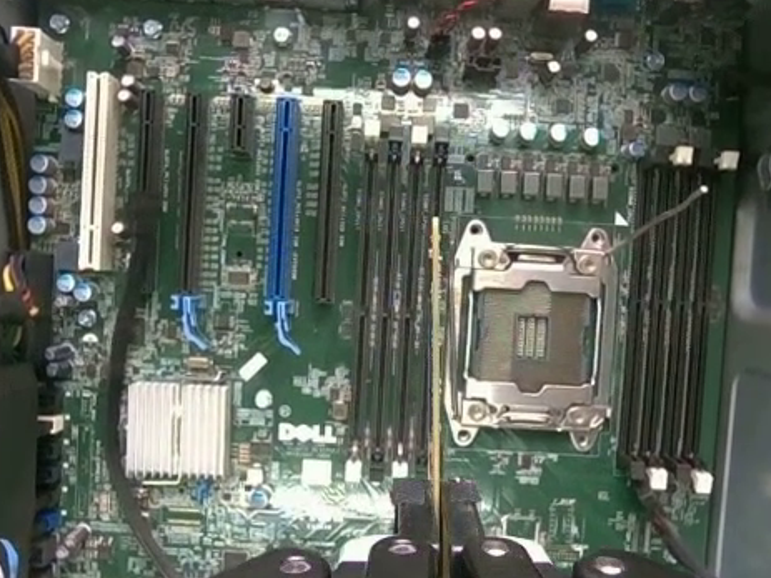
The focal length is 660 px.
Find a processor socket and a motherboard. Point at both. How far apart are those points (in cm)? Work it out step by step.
Processor socket: pixel (533, 308), depth ≈ 29.9 cm
Motherboard: pixel (403, 284), depth ≈ 29.9 cm
Offset across the image ≈ 6.0 cm
Depth offset = 29.9 - 29.9 = 0.0 cm
Straight-line distance = √(offset across the image² + depth offset²) = √(6.0² + 0.0²) = 6.0 cm
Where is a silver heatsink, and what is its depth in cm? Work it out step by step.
Location: (177, 420)
Edge pixels: (127, 429), (228, 429)
Size in the image = 228 - 127 = 101 px
Physical size ≈ 4.6 cm
Distance = focal length · physical size / size in the image = 660 · 4.6 / 101 = 30.1 cm
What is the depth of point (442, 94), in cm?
29.8
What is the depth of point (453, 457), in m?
0.304
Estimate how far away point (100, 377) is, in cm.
30.1
